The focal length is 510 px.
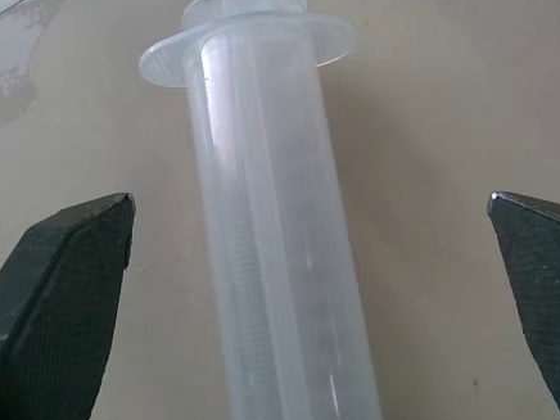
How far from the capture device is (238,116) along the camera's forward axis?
113 mm

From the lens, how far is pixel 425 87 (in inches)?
5.58

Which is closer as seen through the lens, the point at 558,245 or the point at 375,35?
the point at 558,245

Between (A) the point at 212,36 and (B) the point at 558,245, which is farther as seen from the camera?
(A) the point at 212,36

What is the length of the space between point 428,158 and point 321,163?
0.120ft

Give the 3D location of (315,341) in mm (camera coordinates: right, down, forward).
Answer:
(7, 26, 103)

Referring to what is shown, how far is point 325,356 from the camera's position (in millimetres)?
103

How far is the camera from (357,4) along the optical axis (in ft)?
0.492

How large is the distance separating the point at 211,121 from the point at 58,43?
73mm

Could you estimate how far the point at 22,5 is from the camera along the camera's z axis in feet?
0.520

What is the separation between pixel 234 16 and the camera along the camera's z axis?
0.383ft

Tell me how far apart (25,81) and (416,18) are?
0.396ft

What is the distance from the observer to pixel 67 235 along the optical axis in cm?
7.2

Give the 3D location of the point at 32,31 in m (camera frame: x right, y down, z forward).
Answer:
(-0.079, -0.057, 0.156)

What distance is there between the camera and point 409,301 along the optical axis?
0.118m

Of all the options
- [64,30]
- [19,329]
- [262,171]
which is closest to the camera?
[19,329]

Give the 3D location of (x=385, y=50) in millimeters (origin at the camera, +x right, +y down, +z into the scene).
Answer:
(31, -46, 145)

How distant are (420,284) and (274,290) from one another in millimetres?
36

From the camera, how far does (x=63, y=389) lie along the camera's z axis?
0.219 ft

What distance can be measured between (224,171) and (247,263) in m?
0.021

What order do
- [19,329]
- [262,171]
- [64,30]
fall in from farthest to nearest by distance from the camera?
1. [64,30]
2. [262,171]
3. [19,329]

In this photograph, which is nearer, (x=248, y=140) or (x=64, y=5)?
(x=248, y=140)
